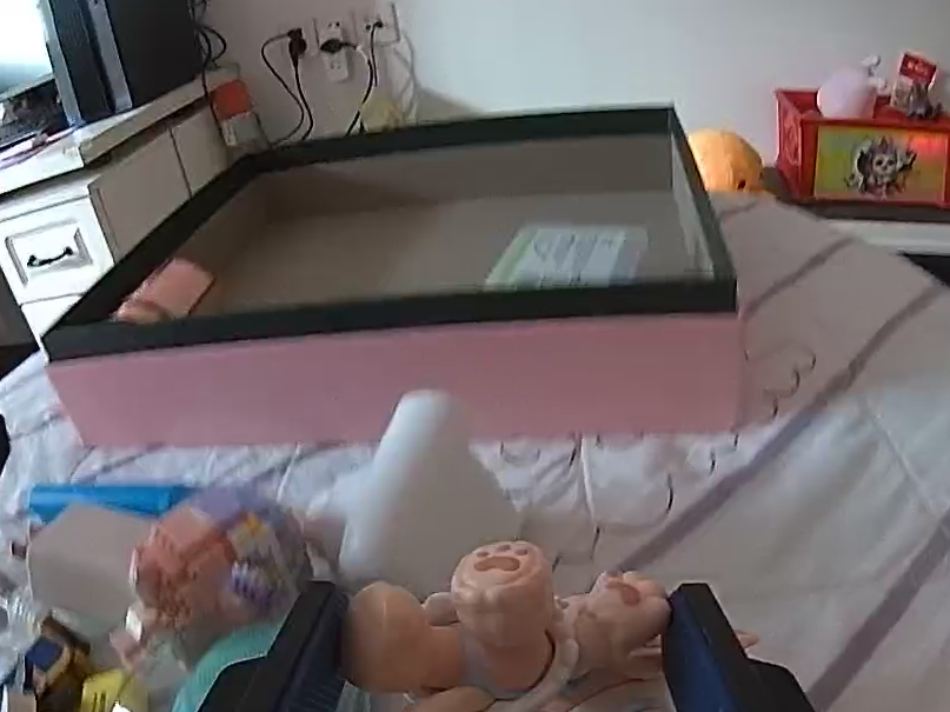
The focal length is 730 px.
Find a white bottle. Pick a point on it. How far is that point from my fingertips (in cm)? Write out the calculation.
Where the fingertips would meet: pixel (506, 619), depth ~ 12.9 cm
White bottle: pixel (427, 485), depth ~ 18.4 cm
Forward = object depth - fingertip depth = 18.4 - 12.9 = 5.5 cm
Right of the fingertips ~ -1.9 cm
Down from the fingertips ~ -2.0 cm
Total distance = sqrt(forward**2 + right**2 + down**2) = sqrt(5.5**2 + (-1.9)**2 + (-2.0)**2) = 6.2 cm
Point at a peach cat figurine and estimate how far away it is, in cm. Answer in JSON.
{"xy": [516, 661], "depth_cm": 9.7}
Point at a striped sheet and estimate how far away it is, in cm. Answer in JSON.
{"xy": [869, 556], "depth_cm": 19.0}
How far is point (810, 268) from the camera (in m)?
0.326
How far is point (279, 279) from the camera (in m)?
0.387
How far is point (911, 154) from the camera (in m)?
1.064
